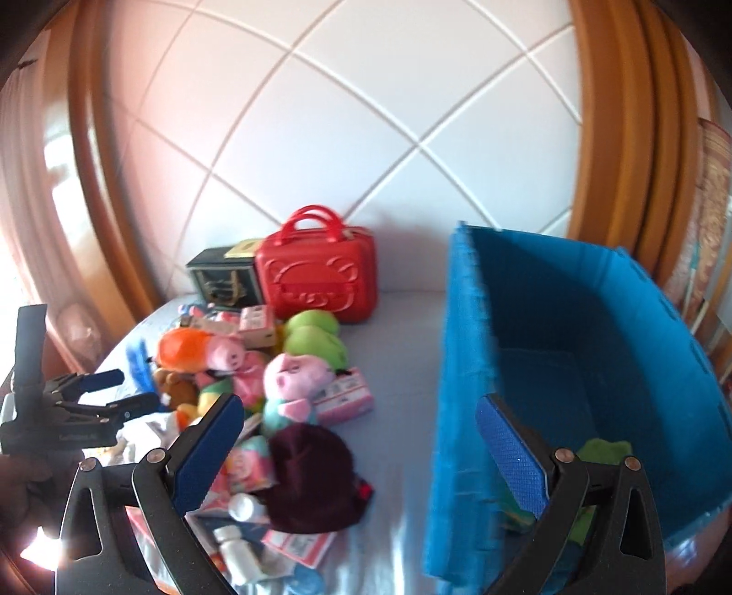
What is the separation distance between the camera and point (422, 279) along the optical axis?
0.840 metres

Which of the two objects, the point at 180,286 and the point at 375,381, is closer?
the point at 375,381

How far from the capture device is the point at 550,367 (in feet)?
1.835

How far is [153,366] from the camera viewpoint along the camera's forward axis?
54.1cm

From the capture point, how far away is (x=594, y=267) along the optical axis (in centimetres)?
46.0

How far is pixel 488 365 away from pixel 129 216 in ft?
4.099

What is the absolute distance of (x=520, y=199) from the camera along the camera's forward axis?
0.641 m

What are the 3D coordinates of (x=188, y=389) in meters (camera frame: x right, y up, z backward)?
(-0.354, -0.156, -0.488)

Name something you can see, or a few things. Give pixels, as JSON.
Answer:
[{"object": "green hat", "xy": [604, 451]}]

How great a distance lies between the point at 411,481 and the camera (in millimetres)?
413

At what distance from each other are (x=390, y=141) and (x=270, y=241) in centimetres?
39.4

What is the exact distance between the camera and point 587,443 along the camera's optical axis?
0.382m

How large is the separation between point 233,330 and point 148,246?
28.04 inches

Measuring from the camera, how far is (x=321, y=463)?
1.277ft

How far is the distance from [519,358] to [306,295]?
55.0 cm

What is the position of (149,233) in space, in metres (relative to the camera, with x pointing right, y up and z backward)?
(-0.816, 0.308, -0.832)

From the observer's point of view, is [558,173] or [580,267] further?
[558,173]

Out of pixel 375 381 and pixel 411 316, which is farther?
pixel 411 316
